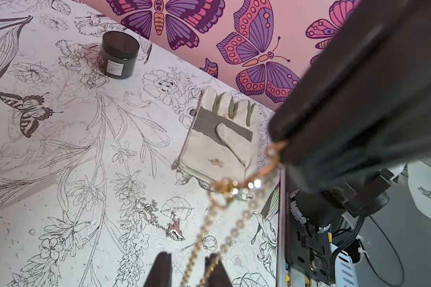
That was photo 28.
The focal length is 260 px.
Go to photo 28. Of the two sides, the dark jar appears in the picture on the left.
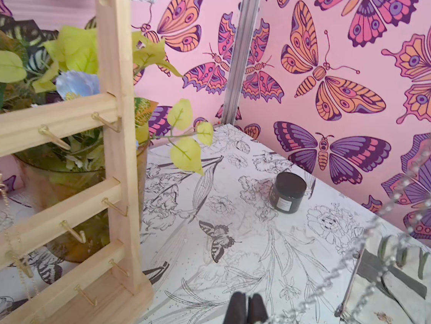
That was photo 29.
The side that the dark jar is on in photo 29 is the right.
